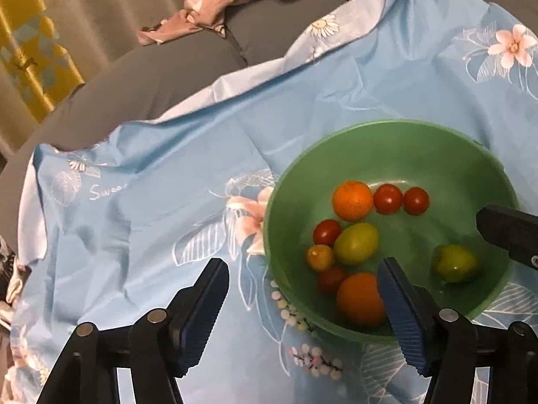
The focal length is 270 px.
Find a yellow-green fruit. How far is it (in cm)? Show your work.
Location: (356, 244)
Edge pixels: (335, 255), (378, 232)
Span in pixels = sqrt((378 - 335)**2 + (255 - 232)**2) = 49 px
True span ~ 4.5 cm
Depth = focal length * true span / span in pixels = 270 * 4.5 / 49 = 24.8 cm
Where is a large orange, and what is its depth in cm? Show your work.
Location: (351, 200)
Edge pixels: (332, 201), (372, 201)
Span in pixels = 372 - 332 = 40 px
True span ~ 4.1 cm
Depth = focal length * true span / span in pixels = 270 * 4.1 / 40 = 27.7 cm
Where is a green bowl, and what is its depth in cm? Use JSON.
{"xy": [461, 176], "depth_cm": 23.6}
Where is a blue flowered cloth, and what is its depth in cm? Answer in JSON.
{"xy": [125, 220], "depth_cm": 37.4}
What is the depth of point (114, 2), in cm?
55.6
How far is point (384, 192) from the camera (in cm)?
26.6
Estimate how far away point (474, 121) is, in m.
0.329
